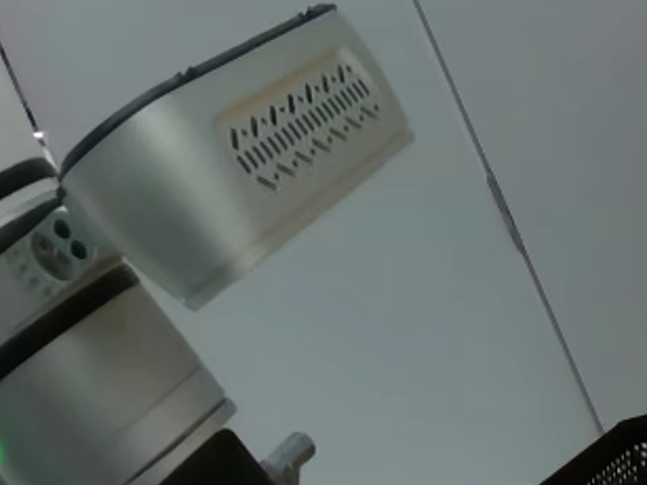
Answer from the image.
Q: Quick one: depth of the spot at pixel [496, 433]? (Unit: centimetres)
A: 79cm
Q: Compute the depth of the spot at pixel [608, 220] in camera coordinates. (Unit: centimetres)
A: 69cm
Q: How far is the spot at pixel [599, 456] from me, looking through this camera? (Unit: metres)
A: 0.42m
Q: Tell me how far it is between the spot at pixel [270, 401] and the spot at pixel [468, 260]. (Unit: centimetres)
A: 24cm
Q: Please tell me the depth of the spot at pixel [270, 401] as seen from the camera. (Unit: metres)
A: 0.93m
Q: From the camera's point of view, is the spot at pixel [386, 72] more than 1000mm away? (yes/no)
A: No
